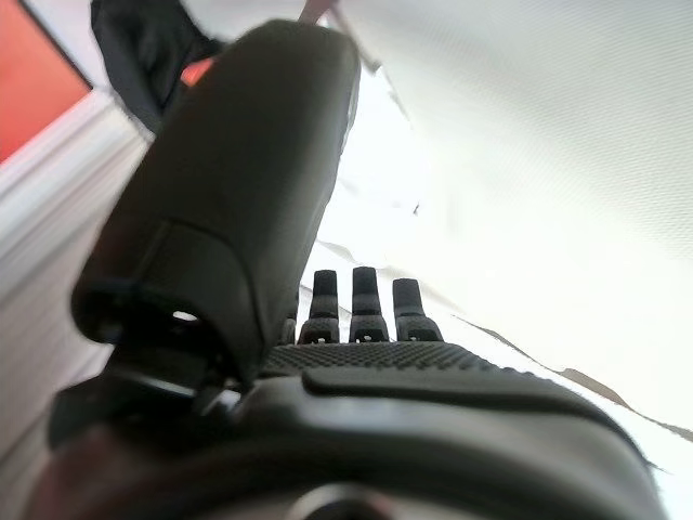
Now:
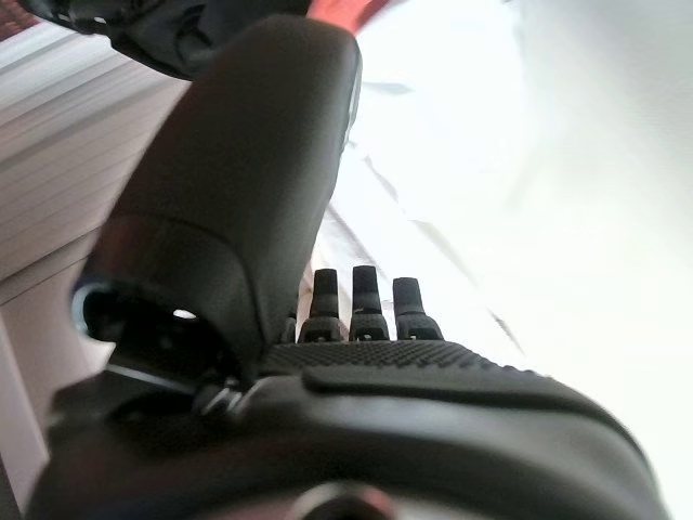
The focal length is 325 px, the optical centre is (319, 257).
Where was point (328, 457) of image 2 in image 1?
on the gripper
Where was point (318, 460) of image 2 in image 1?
on the gripper
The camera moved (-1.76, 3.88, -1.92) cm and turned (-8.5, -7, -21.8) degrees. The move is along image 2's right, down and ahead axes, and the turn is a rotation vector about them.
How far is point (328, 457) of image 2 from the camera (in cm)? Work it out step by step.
Match in image 1: it moves with the camera, so can't triangulate
Depth ~ 4.7 cm
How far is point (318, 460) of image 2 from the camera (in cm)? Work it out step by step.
Match in image 1: it moves with the camera, so can't triangulate
Depth ~ 4.6 cm
